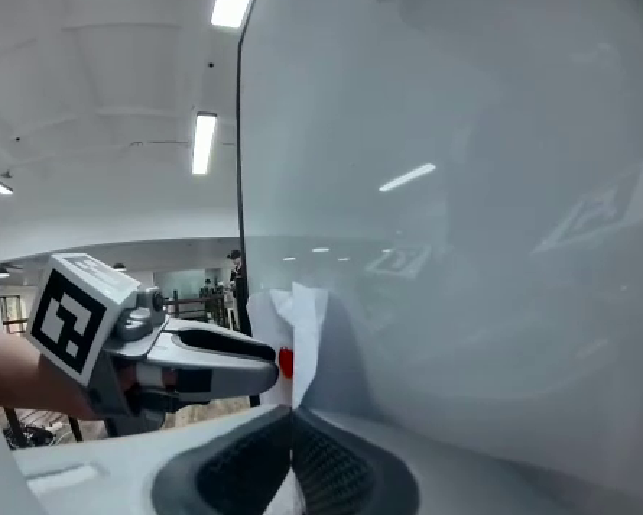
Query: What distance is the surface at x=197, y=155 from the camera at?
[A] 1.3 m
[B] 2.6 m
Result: B
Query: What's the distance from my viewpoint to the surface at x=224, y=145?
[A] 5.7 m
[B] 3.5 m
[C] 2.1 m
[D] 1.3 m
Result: B
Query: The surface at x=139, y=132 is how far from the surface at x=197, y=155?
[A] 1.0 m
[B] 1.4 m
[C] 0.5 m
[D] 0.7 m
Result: B
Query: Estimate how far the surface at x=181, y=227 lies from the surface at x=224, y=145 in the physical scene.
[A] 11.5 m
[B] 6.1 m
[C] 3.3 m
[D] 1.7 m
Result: D
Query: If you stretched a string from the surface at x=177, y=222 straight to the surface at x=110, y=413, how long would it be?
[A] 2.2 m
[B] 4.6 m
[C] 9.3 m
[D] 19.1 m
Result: B
